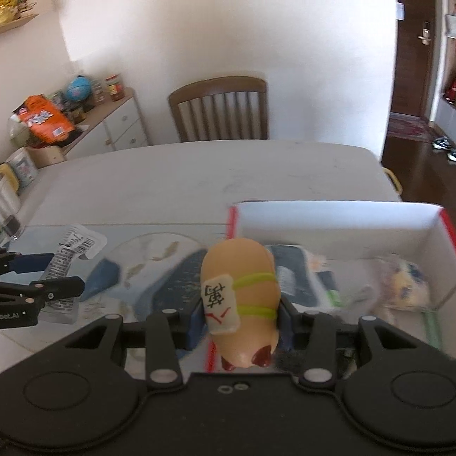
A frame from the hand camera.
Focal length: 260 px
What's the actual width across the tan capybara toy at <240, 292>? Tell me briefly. The real-world width of the tan capybara toy at <240, 292> is close to 37 mm.
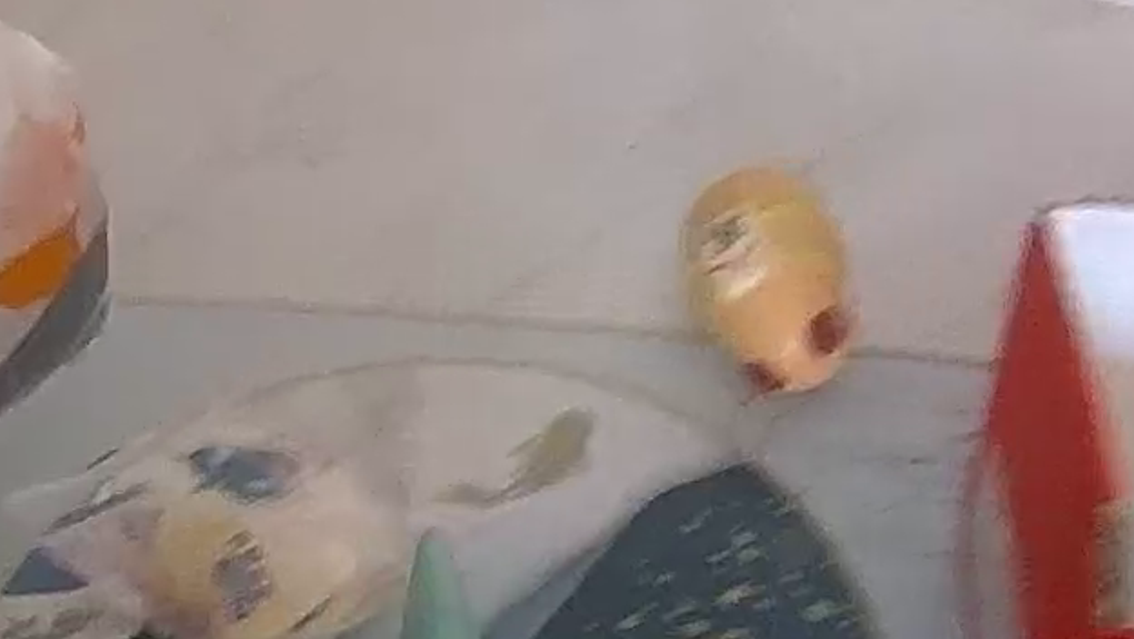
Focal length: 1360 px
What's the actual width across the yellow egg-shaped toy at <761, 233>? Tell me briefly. The real-world width of the yellow egg-shaped toy at <761, 233> is close to 48 mm.
